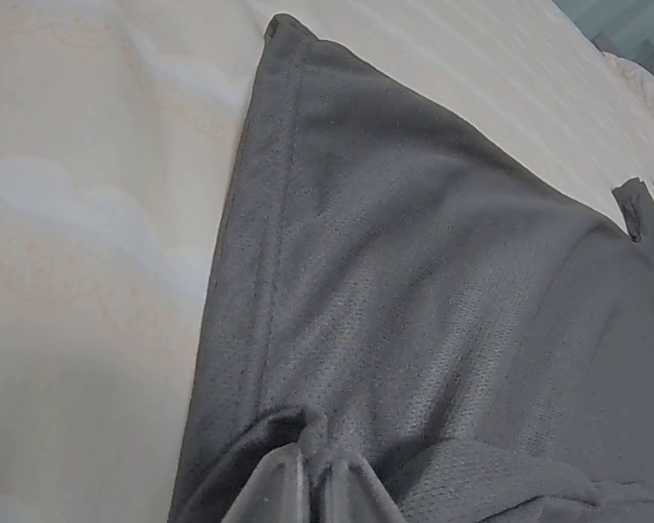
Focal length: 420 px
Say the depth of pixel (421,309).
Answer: Approximately 5.6 inches
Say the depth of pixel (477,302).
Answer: Approximately 6.3 inches
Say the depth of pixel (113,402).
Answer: Approximately 3.5 inches
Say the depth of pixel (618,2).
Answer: Approximately 51.4 inches
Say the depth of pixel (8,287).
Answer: Approximately 3.3 inches
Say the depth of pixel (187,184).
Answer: Approximately 4.8 inches
